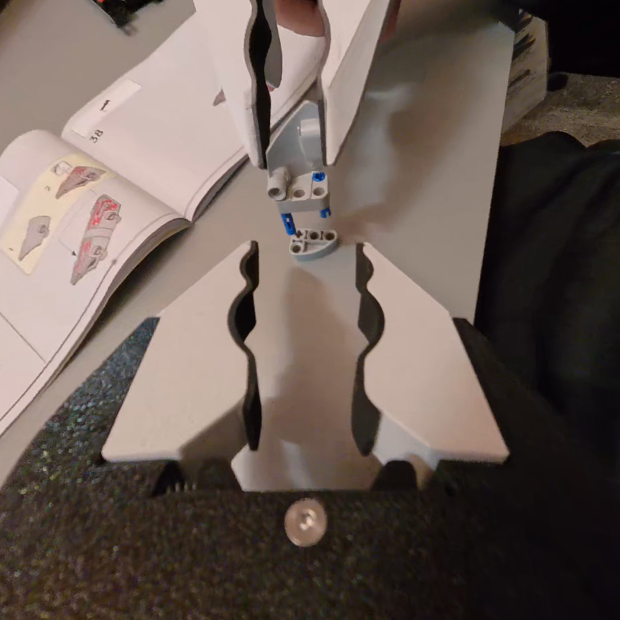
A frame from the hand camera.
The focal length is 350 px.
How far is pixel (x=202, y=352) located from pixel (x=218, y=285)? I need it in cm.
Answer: They're about 2.8 centimetres apart.
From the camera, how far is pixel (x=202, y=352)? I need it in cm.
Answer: Estimated at 8.5 centimetres.
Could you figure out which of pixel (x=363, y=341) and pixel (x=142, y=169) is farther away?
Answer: I think pixel (x=142, y=169).
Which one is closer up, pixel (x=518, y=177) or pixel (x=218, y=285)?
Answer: It's pixel (x=218, y=285).
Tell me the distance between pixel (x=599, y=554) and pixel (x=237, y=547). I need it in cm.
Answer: 5.2 centimetres or so.
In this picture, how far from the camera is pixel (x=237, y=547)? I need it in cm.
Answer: Pixel (x=237, y=547) sits about 5.0 centimetres away.
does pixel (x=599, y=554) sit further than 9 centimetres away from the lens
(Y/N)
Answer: N
